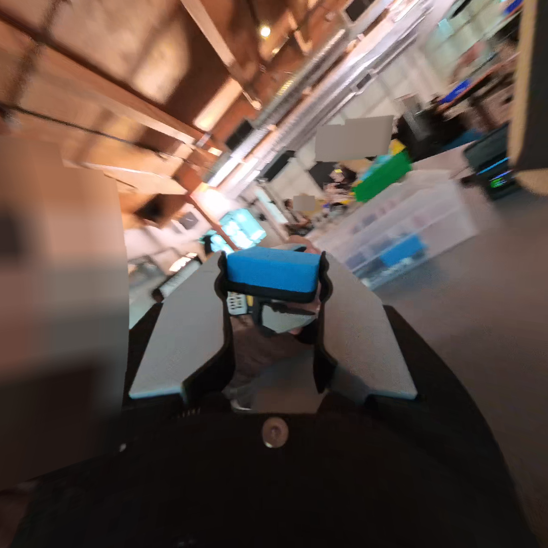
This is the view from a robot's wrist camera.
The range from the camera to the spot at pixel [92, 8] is 79 inches.
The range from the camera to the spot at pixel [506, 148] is 14 inches.
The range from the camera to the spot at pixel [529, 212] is 12 inches.
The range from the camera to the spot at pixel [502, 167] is 13 inches.
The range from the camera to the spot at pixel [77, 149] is 119 inches.
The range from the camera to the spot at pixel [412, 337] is 3 inches.
